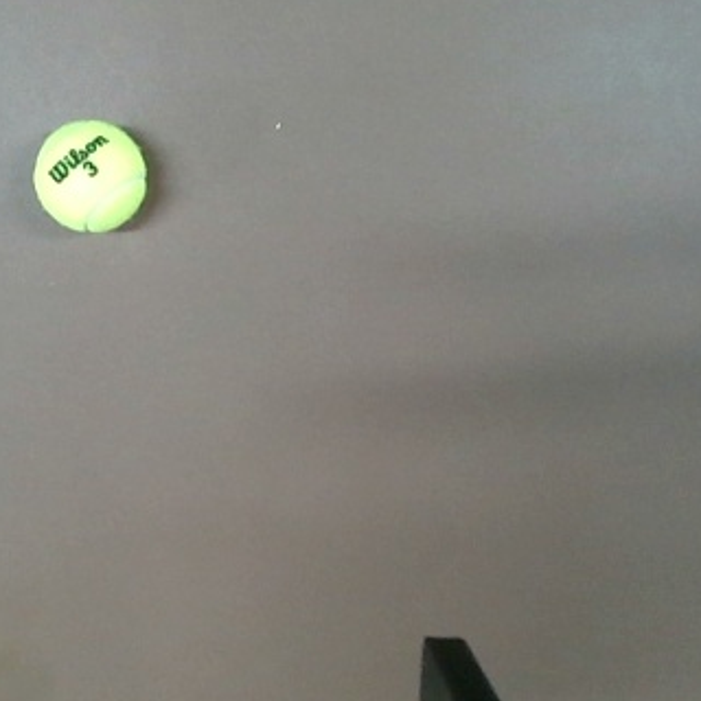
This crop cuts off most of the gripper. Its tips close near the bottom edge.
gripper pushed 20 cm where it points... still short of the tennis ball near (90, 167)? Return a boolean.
true
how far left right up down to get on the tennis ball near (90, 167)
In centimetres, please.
left by 7.0 / up by 14.8
